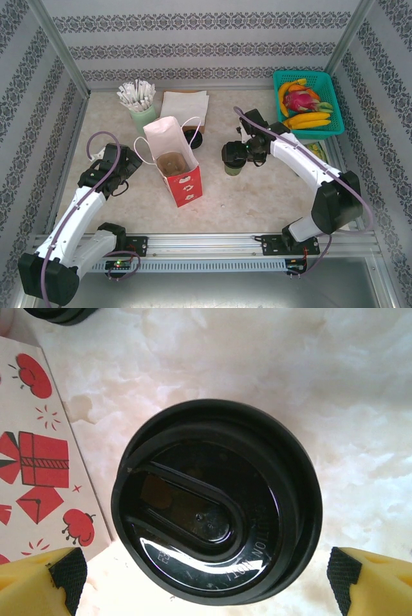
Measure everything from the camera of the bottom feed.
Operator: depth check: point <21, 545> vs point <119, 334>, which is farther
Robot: point <119, 334>
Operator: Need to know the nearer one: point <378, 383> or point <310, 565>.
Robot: point <378, 383>
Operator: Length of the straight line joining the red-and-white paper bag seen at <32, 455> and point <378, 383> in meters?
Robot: about 0.271 m
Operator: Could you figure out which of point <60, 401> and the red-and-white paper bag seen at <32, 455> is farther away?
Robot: point <60, 401>
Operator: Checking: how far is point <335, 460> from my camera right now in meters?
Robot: about 0.188 m
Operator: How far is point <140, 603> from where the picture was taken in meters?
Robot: about 0.269 m
